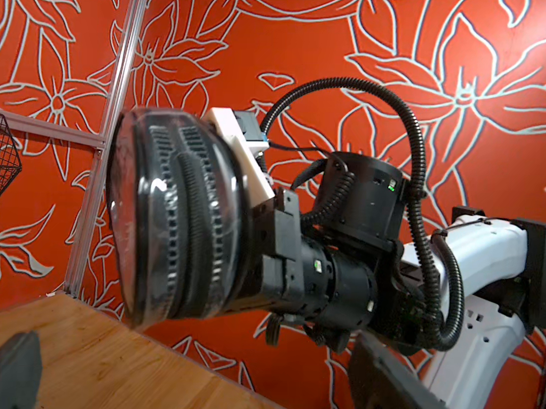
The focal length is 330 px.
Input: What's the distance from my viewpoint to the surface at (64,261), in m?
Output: The depth is 0.840 m.
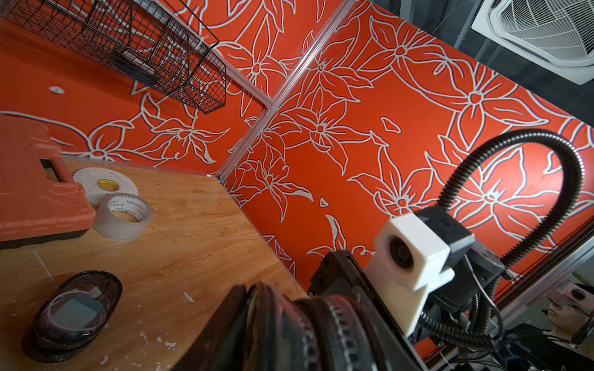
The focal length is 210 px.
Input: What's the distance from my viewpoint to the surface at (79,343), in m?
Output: The depth is 0.270 m.
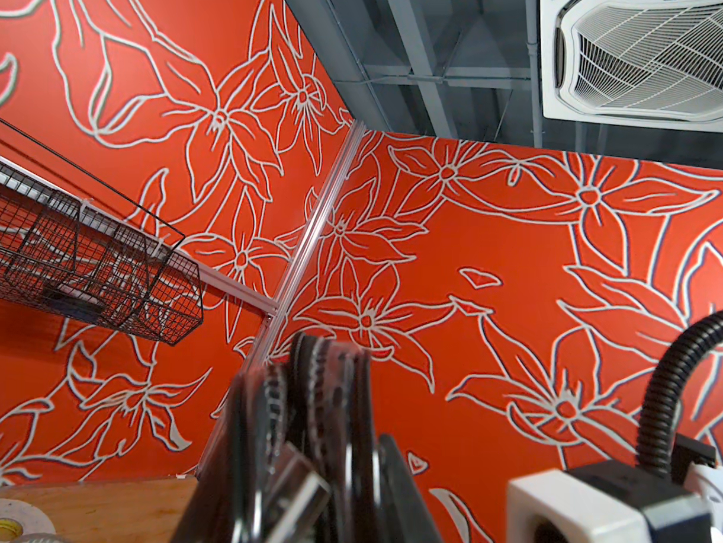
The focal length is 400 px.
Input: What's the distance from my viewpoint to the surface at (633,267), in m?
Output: The depth is 0.789 m.
